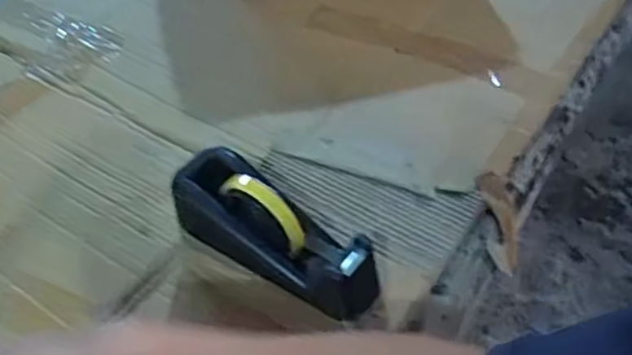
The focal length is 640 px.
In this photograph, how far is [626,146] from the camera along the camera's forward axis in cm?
175.6

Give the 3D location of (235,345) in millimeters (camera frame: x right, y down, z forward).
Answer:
(-38, 79, 298)

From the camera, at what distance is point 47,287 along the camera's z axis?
59.6 cm

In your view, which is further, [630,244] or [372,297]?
[630,244]

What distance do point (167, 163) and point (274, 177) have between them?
0.121 meters

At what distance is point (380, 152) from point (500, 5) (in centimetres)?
36.1

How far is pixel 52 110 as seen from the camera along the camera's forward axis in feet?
2.512

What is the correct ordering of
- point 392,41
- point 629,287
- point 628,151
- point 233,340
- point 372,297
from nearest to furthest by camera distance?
point 233,340 → point 372,297 → point 392,41 → point 629,287 → point 628,151

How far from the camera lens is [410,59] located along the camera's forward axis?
805 mm

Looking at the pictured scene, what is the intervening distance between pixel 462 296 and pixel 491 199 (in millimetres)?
111

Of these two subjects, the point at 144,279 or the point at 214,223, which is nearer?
the point at 214,223

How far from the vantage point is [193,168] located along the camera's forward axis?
545 mm

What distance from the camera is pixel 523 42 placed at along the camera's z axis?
885 millimetres

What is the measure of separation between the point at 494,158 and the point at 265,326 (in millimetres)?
313

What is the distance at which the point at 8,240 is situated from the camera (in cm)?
64.7

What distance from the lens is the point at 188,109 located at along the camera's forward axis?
2.457 feet

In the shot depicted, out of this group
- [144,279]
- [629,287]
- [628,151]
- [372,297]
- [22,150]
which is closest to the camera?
[372,297]

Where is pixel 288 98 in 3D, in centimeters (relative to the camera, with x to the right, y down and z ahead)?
(-3.7, -10.8, 86.6)

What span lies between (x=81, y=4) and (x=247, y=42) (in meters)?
0.269

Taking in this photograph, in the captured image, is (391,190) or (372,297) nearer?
(372,297)

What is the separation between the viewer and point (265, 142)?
2.339 ft

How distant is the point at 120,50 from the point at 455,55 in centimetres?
43.6

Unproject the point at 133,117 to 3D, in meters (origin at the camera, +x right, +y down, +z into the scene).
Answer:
(-0.217, -0.071, 0.755)
